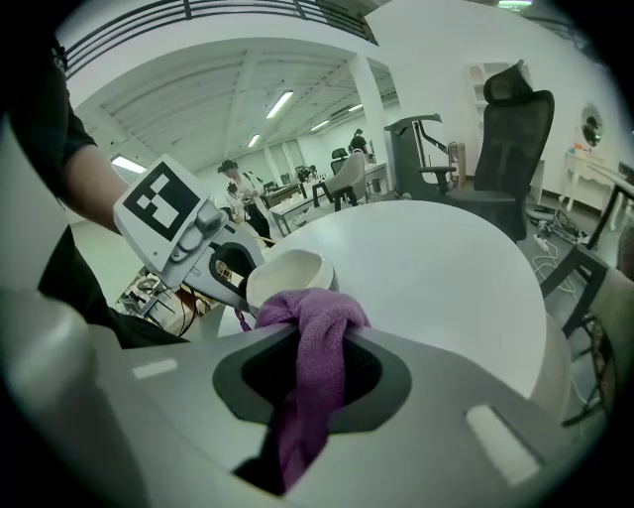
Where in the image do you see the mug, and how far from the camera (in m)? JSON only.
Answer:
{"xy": [287, 278], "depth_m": 0.184}

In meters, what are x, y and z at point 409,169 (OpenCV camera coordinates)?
(1.269, -1.062, 1.702)

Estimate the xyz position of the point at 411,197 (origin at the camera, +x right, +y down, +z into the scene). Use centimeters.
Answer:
(139.1, -72.3, 190.6)

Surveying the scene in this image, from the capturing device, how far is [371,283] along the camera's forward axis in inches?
7.77

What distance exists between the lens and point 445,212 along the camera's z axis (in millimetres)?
258

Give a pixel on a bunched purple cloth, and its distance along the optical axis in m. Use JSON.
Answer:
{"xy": [319, 356], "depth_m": 0.074}

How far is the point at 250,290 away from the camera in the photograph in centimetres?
15.5

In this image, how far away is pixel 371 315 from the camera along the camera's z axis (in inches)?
6.26

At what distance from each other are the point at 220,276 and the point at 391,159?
9.046 feet

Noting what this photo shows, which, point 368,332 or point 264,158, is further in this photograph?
point 264,158

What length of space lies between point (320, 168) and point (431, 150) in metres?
3.83

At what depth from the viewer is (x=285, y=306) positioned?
0.11m

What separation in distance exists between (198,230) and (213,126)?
412.4 cm

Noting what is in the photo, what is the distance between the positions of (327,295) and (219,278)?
128mm

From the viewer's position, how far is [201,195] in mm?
121

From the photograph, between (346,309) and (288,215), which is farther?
(288,215)

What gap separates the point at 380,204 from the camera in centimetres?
39.0

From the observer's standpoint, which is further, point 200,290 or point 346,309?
point 200,290

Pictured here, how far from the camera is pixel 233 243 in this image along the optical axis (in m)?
0.18
